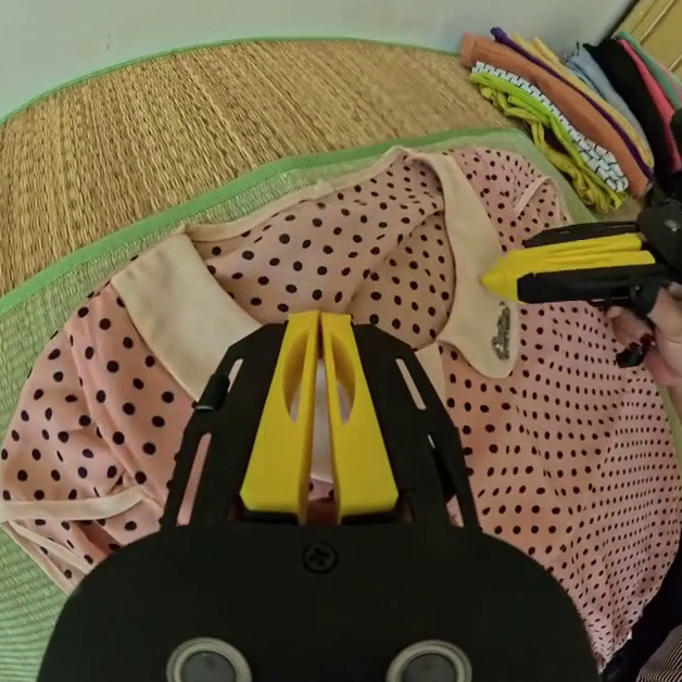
[request] Let me know how far beyond the surface at (247, 464) the surface at (213, 147) sits along the viewing direction.
[reply] 148 millimeters
[request] Which sits closer to the camera, the surface at (364, 501) or the surface at (406, 253), in this frame?
[reply] the surface at (364, 501)
[request] Compute the depth of the surface at (89, 328) in camera coordinates.
[reply] 132 millimeters
